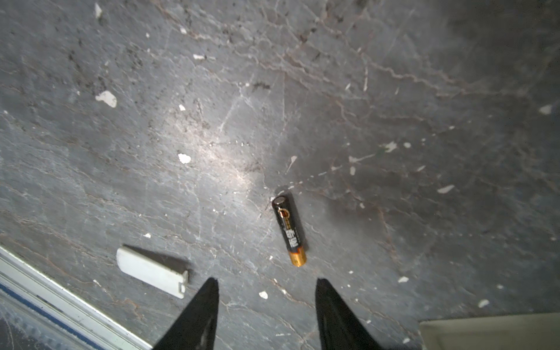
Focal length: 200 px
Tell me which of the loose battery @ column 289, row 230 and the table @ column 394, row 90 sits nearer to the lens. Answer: The table
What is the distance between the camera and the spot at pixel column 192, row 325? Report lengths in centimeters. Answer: 6.6 centimeters
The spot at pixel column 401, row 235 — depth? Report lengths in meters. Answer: 0.115 meters
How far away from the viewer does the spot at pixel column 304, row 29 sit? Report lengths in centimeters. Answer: 8.5 centimeters
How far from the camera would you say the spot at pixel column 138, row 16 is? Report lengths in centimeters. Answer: 9.4 centimeters
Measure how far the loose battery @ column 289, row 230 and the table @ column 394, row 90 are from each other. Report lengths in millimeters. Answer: 84 millimeters
